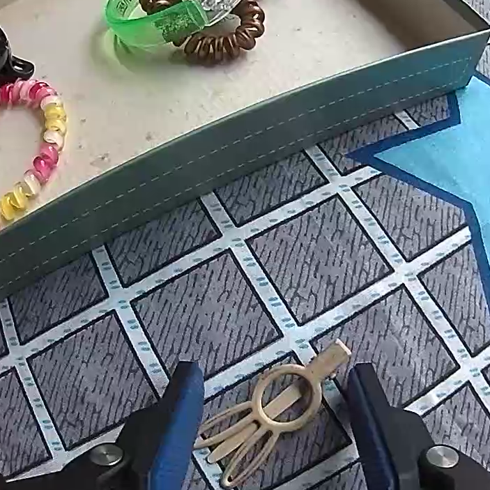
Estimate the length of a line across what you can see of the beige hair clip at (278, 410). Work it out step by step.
Physical size ≈ 1.8 cm
Endpoints: (255, 384), (296, 430)
Size in pixels = √((296 - 255)² + (430 - 384)²) = 62 px
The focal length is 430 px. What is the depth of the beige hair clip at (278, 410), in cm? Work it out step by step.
Distance from the camera = focal length · physical size / size in pixels = 430 · 1.8 / 62 = 12.5 cm
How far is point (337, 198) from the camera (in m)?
0.151
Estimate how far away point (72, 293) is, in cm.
13.7
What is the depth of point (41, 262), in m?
0.129
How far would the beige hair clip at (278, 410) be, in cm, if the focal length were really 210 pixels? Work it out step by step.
Distance from the camera = focal length · physical size / size in pixels = 210 · 1.8 / 62 = 6.1 cm
